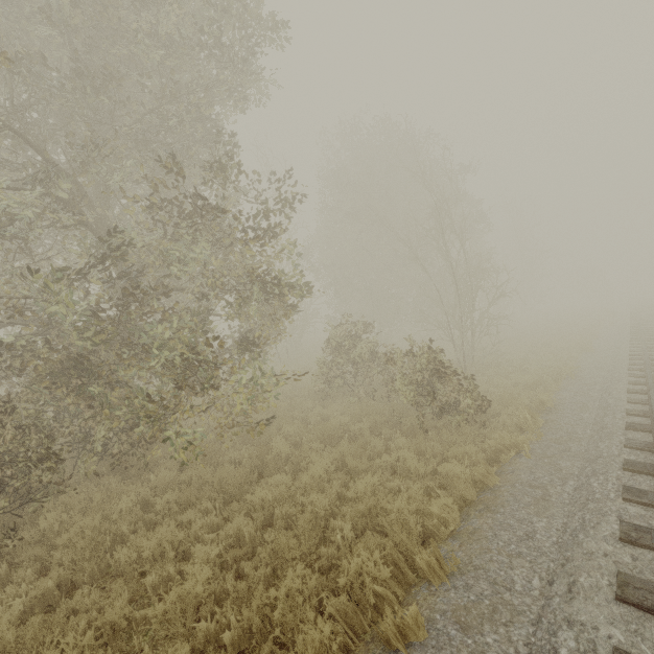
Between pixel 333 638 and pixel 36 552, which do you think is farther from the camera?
pixel 36 552

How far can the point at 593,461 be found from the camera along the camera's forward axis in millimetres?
5893

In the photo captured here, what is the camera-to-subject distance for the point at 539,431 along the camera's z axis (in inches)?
286

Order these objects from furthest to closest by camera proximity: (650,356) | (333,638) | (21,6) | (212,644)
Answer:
(650,356) → (21,6) → (212,644) → (333,638)

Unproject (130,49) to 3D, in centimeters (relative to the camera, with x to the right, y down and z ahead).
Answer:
(-424, -598, 727)

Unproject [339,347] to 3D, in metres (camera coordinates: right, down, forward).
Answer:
(0.47, 0.79, 12.89)

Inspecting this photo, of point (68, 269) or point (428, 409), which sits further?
point (428, 409)

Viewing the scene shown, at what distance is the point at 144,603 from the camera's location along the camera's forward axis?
4.50 m

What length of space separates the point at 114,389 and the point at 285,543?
4560 millimetres

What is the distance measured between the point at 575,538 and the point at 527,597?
3.93ft

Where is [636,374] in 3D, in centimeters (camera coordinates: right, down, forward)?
(979, 151, 1052)

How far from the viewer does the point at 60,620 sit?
3.88m

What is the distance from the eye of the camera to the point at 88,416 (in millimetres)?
7439

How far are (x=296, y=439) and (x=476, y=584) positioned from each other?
5.79m

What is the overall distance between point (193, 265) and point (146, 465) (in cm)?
465

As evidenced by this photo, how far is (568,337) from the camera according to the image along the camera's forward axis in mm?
20646

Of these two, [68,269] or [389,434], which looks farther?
[389,434]

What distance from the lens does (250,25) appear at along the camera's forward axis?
7.95 metres

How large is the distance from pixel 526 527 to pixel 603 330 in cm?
2433

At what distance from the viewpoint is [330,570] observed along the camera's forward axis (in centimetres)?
468

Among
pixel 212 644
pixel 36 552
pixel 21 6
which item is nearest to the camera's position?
pixel 212 644
